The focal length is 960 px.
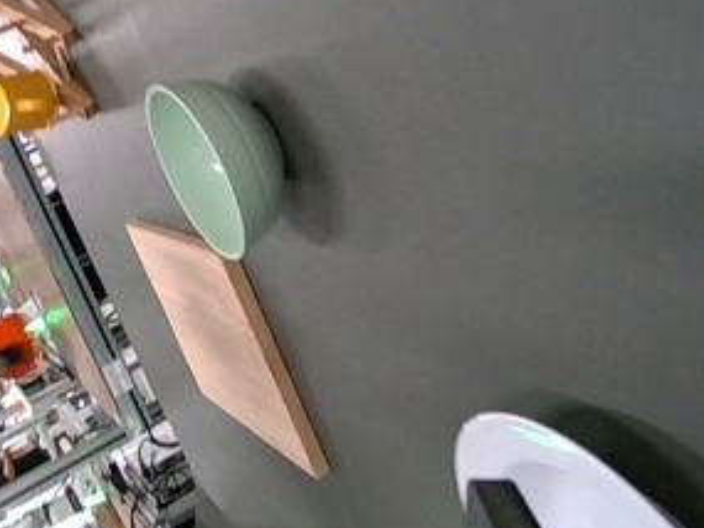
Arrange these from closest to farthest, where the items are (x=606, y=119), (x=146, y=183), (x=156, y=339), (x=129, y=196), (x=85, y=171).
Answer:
(x=606, y=119)
(x=146, y=183)
(x=129, y=196)
(x=85, y=171)
(x=156, y=339)

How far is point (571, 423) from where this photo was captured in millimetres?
513

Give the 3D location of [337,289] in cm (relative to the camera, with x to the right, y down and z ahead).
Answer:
(-1.2, 1.8, 69.9)

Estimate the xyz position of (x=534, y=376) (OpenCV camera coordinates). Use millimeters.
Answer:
(93, 57, 520)

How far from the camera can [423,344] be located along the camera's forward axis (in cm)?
61.7

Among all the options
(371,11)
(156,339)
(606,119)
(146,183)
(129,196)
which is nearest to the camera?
(606,119)

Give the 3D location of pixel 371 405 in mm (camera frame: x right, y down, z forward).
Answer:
(13, 107, 749)

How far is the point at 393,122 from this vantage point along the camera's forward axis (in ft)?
1.68

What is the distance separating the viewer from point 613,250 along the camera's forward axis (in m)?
0.41

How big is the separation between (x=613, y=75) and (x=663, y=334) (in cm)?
11.6

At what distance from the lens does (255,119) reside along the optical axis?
0.63 m

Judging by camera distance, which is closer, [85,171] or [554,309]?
[554,309]

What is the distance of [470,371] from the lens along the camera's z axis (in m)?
0.58

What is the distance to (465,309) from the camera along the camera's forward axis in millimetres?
550

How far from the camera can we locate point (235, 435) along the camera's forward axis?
1.23 m

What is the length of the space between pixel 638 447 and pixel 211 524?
4.207ft

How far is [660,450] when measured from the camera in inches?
18.10

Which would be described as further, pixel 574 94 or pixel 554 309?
pixel 554 309

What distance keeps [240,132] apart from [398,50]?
6.95 inches

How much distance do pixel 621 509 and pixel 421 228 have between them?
0.17 metres

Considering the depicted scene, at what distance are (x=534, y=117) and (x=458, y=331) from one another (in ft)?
0.61

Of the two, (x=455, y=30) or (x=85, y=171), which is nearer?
(x=455, y=30)

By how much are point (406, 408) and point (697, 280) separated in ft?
1.11
